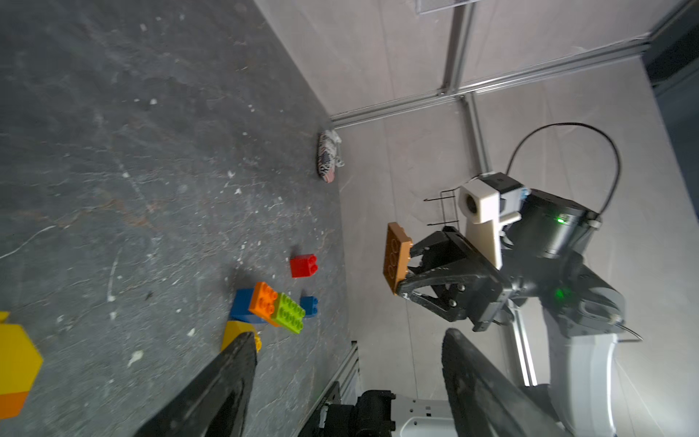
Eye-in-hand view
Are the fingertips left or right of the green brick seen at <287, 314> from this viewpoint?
right
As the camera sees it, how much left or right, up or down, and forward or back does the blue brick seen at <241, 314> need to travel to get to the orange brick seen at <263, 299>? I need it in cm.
3.0 cm to the right, then 2.1 cm up, then 1.0 cm back
